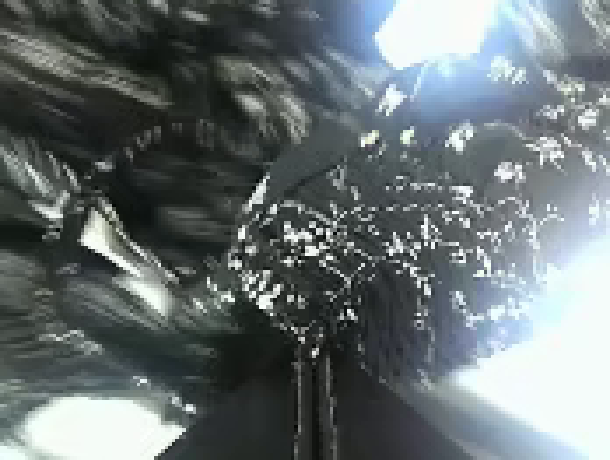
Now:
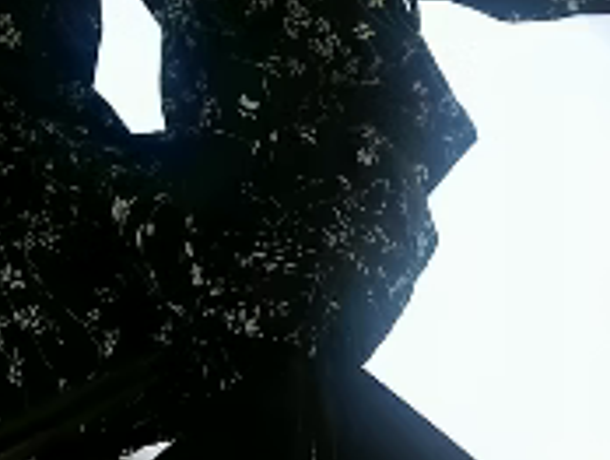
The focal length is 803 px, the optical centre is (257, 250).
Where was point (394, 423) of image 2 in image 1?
on the gripper
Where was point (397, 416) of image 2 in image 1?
on the gripper
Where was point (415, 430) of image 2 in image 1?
on the gripper
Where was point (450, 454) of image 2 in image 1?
on the gripper
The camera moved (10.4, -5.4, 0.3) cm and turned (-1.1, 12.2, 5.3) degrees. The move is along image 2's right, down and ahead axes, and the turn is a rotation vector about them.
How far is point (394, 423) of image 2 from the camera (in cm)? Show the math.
Same point in image 1: it moves with the camera, so can't triangulate
Estimated depth ≈ 12.5 cm
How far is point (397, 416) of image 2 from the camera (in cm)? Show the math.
Same point in image 1: it moves with the camera, so can't triangulate
Estimated depth ≈ 12.8 cm
